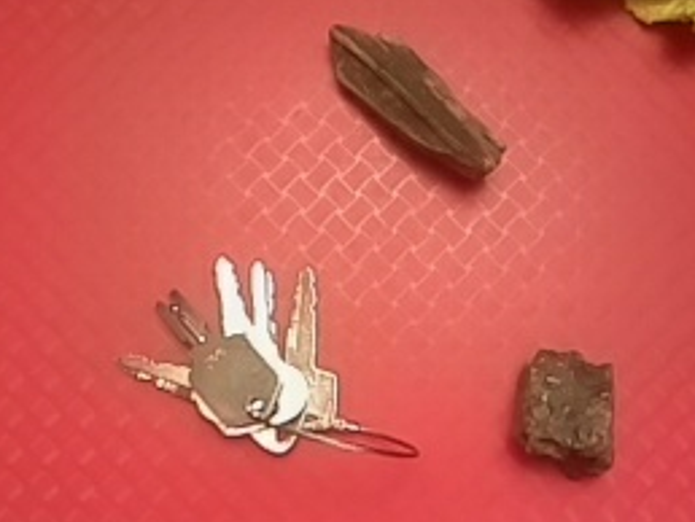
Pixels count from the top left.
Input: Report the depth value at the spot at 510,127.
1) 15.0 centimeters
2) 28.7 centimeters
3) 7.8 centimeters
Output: 2)
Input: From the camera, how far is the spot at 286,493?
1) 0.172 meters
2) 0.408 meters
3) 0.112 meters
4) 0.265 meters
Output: 4)
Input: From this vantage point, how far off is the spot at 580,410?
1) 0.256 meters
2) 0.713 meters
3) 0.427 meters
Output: 1)
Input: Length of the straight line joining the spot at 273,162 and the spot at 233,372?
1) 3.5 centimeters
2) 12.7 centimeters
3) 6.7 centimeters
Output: 3)
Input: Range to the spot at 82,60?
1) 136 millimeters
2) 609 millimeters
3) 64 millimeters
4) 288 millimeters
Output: 4)
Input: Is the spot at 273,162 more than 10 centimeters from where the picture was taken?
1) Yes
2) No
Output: 1)
